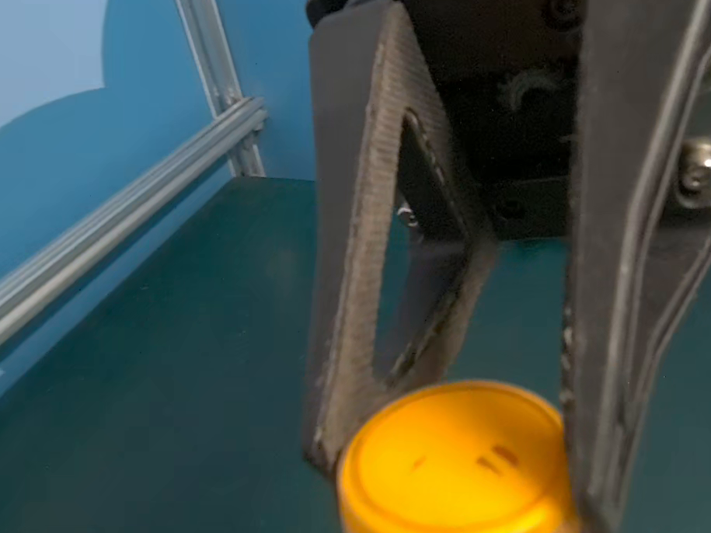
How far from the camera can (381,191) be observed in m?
0.081

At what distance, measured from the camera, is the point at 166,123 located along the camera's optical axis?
698 mm

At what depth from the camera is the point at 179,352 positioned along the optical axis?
1.818 ft

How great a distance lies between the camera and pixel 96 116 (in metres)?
0.617

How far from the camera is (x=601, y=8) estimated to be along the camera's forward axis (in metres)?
0.067

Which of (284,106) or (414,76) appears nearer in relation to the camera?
(414,76)

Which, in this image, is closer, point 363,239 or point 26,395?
point 363,239

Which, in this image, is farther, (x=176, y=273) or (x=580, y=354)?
(x=176, y=273)

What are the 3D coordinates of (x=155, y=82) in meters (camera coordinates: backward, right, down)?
(-0.675, -0.228, -0.207)

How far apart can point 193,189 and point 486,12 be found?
69.4cm

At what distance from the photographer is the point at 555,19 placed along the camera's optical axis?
0.084 metres

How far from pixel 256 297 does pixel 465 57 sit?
1.710ft

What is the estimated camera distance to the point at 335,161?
0.271 ft

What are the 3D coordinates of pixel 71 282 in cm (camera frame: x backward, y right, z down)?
(-57.1, -26.2, 1.1)

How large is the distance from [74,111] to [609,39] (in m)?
0.626

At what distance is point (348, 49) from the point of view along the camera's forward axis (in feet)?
0.290

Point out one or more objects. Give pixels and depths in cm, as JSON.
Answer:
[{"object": "orange lid", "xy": [450, 465], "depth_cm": 6.5}]

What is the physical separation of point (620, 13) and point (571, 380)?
4.7 cm
